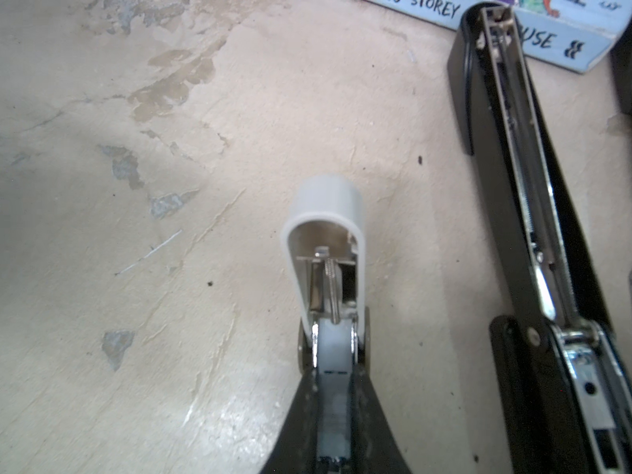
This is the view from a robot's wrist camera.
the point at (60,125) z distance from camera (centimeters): 18
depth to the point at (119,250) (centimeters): 15
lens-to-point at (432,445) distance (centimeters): 11
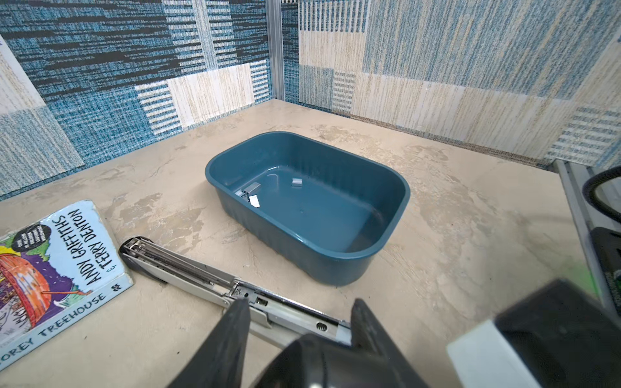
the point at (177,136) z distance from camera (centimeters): 51
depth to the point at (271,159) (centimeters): 39
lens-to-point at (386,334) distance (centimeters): 7
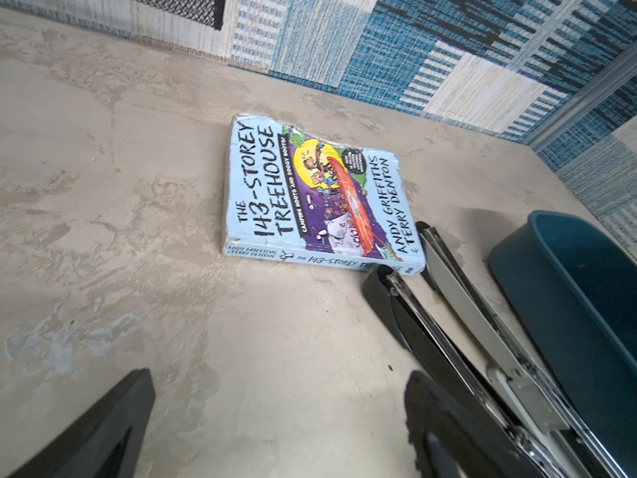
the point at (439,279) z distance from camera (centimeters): 29
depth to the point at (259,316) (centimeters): 20
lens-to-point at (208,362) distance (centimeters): 17
